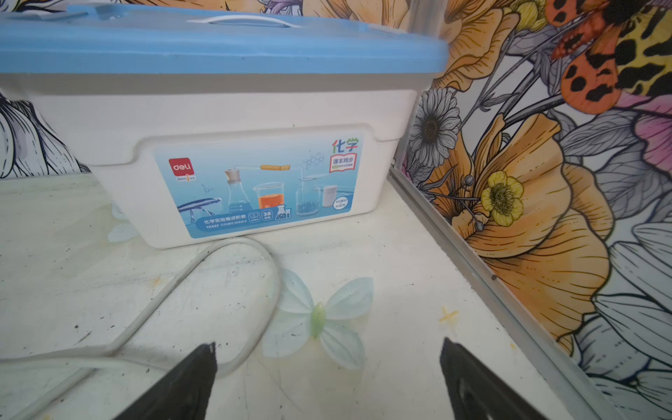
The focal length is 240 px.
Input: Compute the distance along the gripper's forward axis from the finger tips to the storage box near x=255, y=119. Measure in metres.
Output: About 0.133 metres.
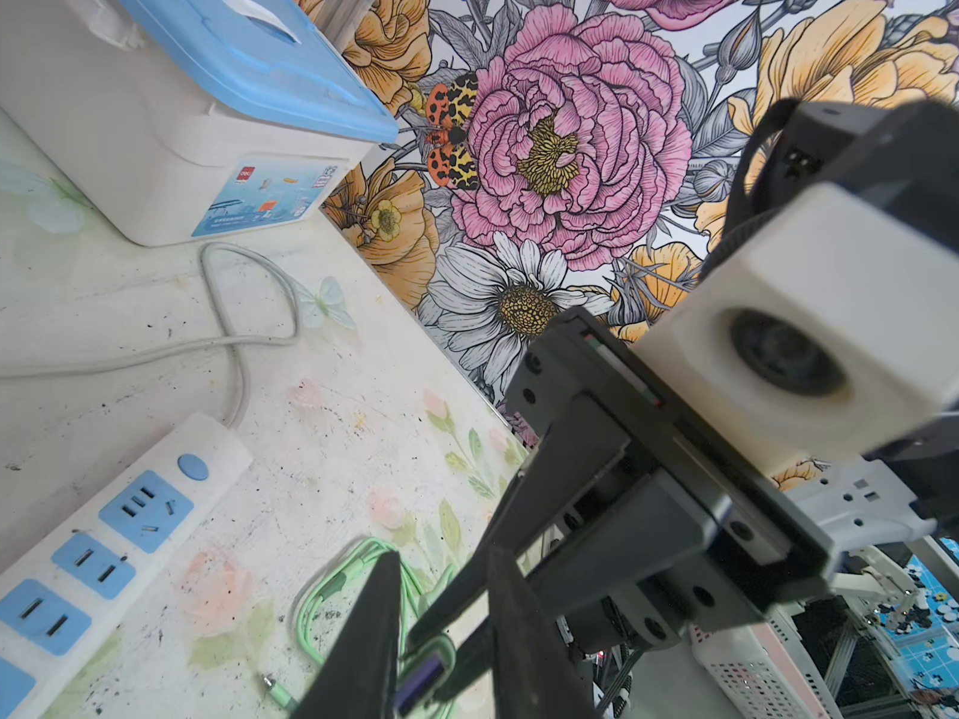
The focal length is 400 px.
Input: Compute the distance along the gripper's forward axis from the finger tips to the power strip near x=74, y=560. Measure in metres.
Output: About 0.071 metres.
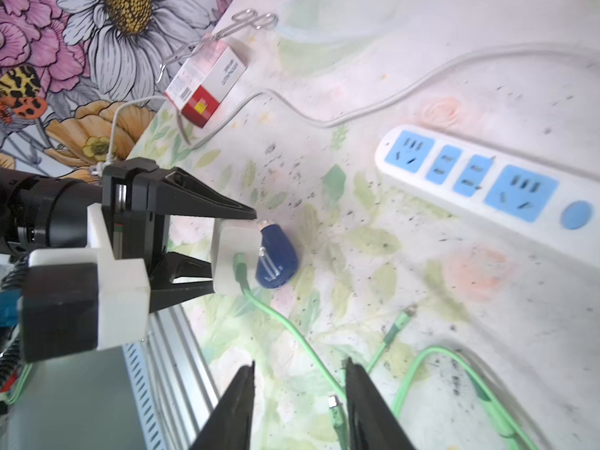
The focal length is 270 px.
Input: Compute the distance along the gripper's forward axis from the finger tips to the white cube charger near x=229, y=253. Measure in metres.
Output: About 0.112 metres.
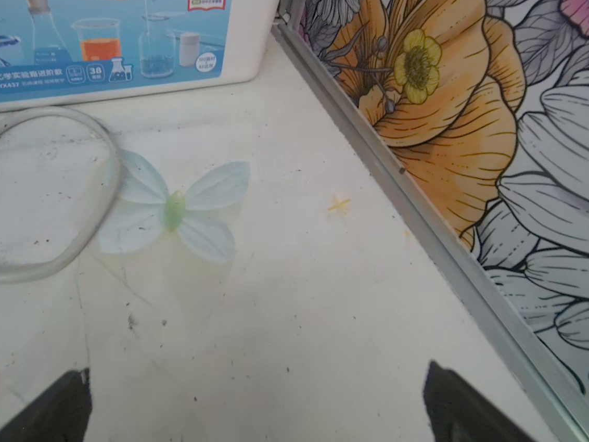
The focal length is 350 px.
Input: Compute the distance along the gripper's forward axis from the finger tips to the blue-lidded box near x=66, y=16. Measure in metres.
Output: About 0.180 metres.
